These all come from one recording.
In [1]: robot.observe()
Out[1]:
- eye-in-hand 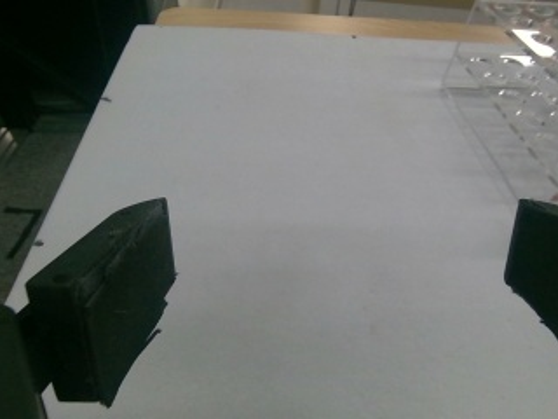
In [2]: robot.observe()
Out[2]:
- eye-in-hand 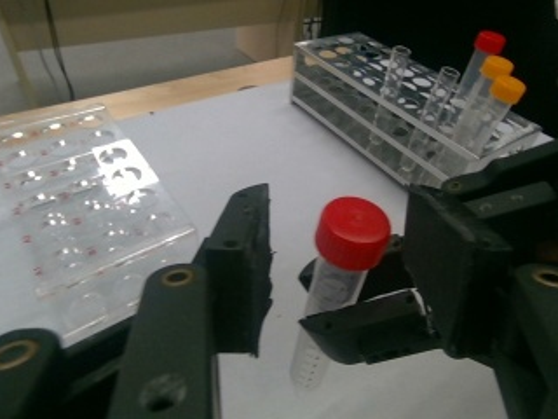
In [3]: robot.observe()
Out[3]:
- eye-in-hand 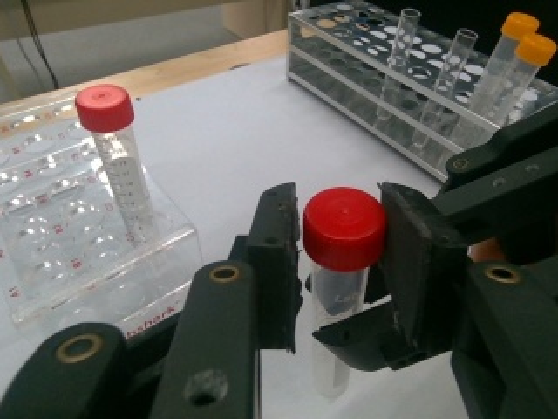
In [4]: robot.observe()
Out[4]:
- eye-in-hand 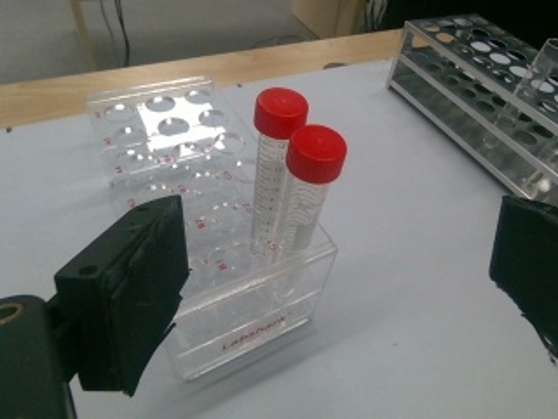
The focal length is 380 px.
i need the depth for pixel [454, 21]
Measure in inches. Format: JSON {"estimate_in": 14.8}
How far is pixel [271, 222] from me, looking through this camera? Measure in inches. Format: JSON {"estimate_in": 7.1}
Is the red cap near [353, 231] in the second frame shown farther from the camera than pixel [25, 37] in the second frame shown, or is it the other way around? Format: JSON {"estimate": "pixel [25, 37] in the second frame shown"}
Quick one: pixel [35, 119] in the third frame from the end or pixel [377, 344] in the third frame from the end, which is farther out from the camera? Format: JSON {"estimate": "pixel [35, 119] in the third frame from the end"}
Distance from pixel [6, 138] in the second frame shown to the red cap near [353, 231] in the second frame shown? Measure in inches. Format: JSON {"estimate_in": 10.1}
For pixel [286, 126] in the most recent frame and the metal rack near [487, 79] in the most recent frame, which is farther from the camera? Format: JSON {"estimate": "metal rack near [487, 79] in the most recent frame"}
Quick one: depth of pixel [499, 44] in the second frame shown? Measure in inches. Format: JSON {"estimate_in": 11.5}
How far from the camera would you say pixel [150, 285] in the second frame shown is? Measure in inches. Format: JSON {"estimate_in": 2.8}
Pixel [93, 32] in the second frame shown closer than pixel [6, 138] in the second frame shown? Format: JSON {"estimate": false}
